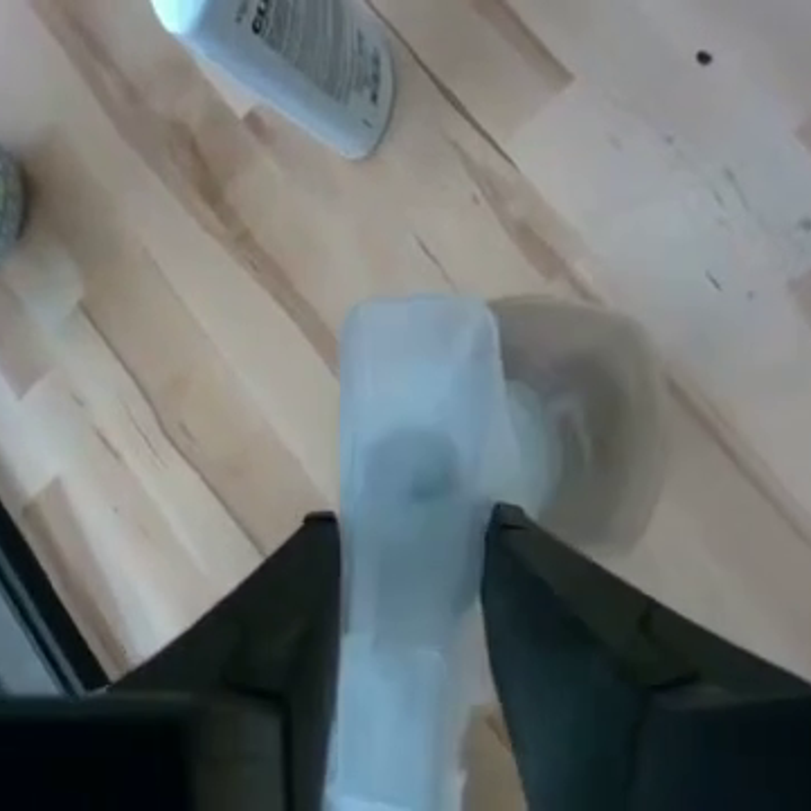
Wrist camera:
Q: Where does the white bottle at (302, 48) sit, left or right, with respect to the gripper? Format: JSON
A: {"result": "left"}
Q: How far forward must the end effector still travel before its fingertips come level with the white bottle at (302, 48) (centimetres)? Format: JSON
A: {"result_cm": 21.6}
